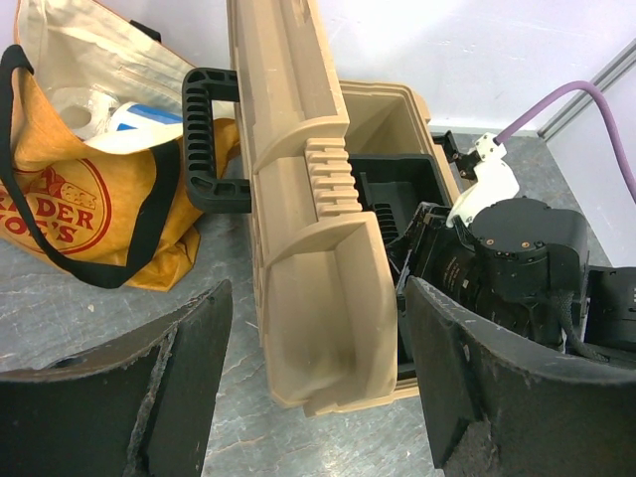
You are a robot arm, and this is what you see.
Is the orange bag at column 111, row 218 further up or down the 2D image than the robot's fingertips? Up.
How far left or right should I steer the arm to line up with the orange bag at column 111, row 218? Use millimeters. Left: 244 millimeters.
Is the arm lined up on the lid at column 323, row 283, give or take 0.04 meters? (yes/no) Yes.
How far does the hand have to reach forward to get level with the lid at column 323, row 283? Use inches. 0.6 inches.
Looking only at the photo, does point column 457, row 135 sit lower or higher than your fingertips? Higher.
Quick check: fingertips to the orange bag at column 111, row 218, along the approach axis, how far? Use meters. 0.231 meters.
